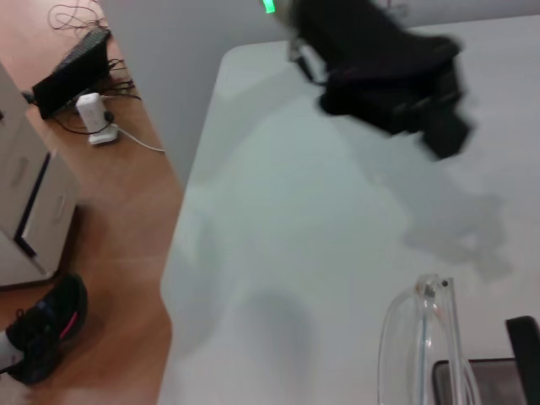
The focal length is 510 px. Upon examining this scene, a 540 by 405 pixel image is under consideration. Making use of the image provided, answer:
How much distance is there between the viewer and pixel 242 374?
1.320 ft

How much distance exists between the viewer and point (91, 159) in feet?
5.650

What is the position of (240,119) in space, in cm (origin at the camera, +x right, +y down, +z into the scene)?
(-4.1, -9.9, 59.7)

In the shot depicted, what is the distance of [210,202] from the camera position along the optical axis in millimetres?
521

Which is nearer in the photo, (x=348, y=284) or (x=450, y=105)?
(x=450, y=105)

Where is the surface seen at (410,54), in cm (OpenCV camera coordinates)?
(8.9, -9.9, 34.0)

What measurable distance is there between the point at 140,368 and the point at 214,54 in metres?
0.806

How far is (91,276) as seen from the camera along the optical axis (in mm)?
1407

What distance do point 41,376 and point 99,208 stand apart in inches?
20.85

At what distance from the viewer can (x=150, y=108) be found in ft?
2.742

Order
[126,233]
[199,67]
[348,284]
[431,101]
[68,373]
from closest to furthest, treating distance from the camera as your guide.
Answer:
1. [431,101]
2. [348,284]
3. [199,67]
4. [68,373]
5. [126,233]

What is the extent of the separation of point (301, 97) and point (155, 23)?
24.1 centimetres

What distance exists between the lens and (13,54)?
233.8cm

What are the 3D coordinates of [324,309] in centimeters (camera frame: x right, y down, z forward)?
(4.0, 8.8, 42.7)

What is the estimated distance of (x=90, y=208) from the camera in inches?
62.06

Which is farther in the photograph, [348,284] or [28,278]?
[28,278]

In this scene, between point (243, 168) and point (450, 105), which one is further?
point (243, 168)

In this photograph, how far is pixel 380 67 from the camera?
0.338 meters

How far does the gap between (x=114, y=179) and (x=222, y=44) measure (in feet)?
3.437

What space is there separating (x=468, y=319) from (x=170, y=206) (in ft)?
4.021

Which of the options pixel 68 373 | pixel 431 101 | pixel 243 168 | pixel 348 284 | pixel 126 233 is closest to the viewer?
pixel 431 101

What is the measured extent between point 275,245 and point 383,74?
198 millimetres

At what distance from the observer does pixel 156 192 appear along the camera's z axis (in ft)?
5.173
